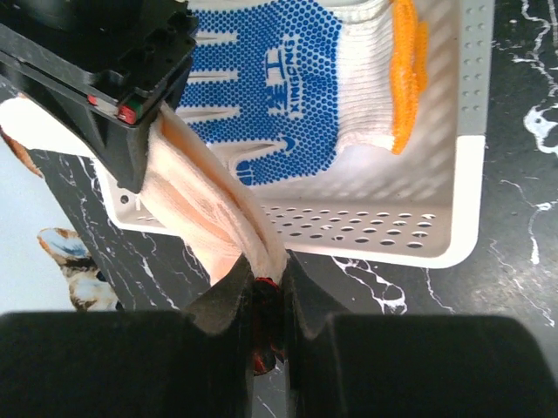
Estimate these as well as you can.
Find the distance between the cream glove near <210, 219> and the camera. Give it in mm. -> It's 179 mm away.
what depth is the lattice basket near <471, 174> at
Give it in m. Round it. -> Roughly 0.15 m.
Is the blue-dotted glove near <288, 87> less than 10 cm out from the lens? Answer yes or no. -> no
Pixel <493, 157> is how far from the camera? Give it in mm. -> 216 mm, roughly.
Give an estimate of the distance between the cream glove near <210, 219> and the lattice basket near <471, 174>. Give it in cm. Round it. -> Around 13 cm.
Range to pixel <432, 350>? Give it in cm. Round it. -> Somewhere near 3 cm.
